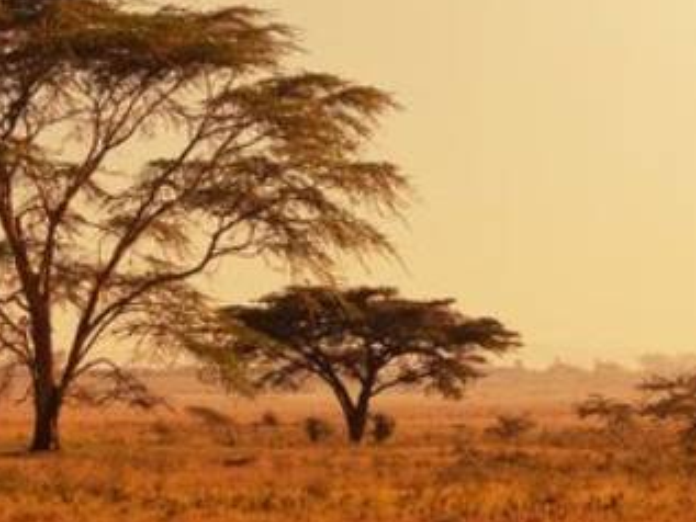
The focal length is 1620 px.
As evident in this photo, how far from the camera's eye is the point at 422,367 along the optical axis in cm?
5253

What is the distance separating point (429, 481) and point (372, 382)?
2085 centimetres

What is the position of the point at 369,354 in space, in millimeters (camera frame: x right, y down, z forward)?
(694, 2911, 50919)

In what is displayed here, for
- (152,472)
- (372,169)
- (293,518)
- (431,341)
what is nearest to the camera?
(293,518)

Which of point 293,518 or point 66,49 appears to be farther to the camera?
point 66,49

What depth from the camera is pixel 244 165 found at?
36665 millimetres

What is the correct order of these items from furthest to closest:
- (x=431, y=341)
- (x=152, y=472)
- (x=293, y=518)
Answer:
(x=431, y=341), (x=152, y=472), (x=293, y=518)

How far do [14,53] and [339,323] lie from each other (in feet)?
61.7

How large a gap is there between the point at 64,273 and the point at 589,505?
16.4 metres

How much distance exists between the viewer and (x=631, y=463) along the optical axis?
3508cm

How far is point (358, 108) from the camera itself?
1500 inches

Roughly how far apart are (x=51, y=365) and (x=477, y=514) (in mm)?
16462

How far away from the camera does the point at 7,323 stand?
1467 inches

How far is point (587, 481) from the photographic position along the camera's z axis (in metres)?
29.8

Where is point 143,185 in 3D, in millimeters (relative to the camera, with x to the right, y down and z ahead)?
(-4512, -1691, 37076)

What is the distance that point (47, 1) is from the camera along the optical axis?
1404 inches

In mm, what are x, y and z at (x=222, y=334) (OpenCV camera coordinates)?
(-2809, 1670, 37500)

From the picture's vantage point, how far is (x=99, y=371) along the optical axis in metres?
40.5

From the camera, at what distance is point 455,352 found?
172 ft

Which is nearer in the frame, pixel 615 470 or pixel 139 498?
pixel 139 498

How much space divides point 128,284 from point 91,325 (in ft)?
4.09

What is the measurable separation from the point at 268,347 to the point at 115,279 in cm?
526

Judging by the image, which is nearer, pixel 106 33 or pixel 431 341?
pixel 106 33
